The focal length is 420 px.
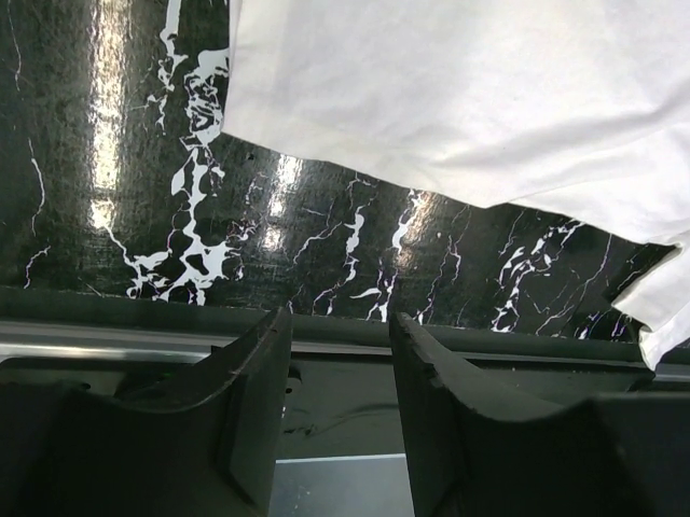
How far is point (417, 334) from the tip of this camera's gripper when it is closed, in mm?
40

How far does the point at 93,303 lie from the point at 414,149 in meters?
0.224

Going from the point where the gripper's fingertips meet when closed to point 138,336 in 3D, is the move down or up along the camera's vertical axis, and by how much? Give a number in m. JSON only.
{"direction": "down", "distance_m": 0.032}

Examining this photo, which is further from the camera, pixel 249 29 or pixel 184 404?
pixel 249 29

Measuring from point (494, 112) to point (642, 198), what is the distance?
0.166 meters

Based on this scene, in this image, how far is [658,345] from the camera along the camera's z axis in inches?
18.10

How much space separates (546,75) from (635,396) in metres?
0.270

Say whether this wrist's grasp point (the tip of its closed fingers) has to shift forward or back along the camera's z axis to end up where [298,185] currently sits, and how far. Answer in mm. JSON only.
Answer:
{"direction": "forward", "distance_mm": 106}

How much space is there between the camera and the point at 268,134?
0.225 metres

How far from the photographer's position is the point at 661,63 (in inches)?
10.60

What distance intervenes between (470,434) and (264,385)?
0.058 m

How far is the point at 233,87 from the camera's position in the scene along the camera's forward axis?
20.9 centimetres

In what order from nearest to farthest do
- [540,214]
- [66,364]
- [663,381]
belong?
[66,364] < [540,214] < [663,381]

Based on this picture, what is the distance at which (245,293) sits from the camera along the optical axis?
287 mm

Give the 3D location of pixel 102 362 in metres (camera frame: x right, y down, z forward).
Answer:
(-0.164, 0.068, 0.281)

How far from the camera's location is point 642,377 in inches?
19.44

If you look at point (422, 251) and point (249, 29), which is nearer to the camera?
point (249, 29)

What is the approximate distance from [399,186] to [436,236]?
0.052 meters

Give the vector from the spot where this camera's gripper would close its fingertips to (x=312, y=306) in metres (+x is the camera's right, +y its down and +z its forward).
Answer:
(-0.023, 0.013, 0.159)

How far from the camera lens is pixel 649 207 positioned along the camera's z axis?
0.337m

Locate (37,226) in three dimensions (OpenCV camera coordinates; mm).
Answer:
(-169, -20, 227)

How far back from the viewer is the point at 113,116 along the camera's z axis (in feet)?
0.688

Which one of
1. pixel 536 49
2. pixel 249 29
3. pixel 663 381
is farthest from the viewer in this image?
pixel 663 381

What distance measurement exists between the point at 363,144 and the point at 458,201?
3.42 inches

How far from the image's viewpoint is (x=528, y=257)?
341 millimetres

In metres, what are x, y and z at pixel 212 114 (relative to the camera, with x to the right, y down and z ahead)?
(-0.071, -0.078, 0.222)

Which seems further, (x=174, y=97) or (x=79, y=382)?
(x=79, y=382)
